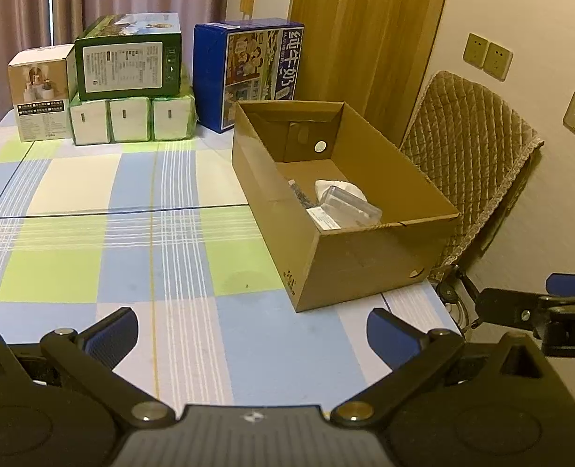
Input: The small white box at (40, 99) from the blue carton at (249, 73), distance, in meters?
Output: 0.452 meters.
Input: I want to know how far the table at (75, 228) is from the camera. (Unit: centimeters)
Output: 45.8 centimeters.
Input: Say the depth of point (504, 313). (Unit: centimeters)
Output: 16.4 centimeters.
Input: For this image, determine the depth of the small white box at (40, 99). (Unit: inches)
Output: 21.4 inches.
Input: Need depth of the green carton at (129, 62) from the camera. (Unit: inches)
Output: 21.4 inches.
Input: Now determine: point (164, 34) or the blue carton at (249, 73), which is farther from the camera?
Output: The blue carton at (249, 73).
